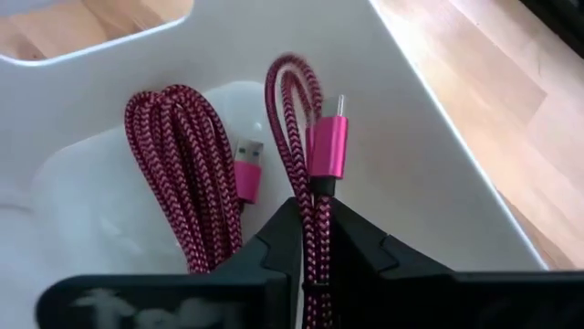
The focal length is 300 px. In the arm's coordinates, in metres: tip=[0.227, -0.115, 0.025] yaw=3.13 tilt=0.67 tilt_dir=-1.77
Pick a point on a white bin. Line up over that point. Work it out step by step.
White bin: pixel (84, 225)
Spot straight below the gripper: (319, 214)
Error right in the picture ~ -0.094 m
Error up in the picture ~ -0.003 m
Picture right, in the arm's axes = (cos(yaw), sin(yaw)) = (cos(3.13), sin(3.13)) = (-1.000, 0.012)
Picture up, in the arm's axes = (-sin(yaw), cos(yaw)) = (-0.012, -1.000)
Move = error right * picture right + error up * picture up = -0.094 * (-1.000, 0.012) + (-0.003) * (-0.012, -1.000) = (0.094, 0.002) m
Target = tip + move = (0.227, -0.115) + (0.094, 0.002) = (0.321, -0.113) m
Length of the move = sqrt(0.094**2 + 0.002**2) = 0.094 m
Lined up before moving (within 0.02 m)? 0.094 >= 0.02, so no
